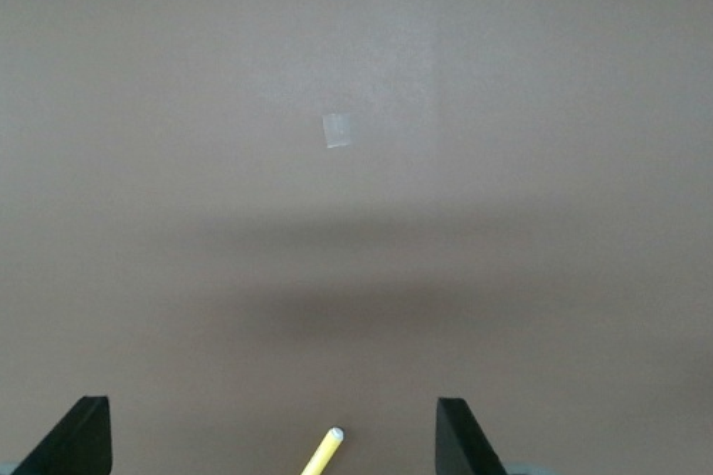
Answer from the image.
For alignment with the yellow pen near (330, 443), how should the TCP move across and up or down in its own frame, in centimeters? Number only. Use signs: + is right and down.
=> [+3.1, +20.9]
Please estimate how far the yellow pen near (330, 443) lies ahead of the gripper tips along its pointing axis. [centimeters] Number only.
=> 36.1
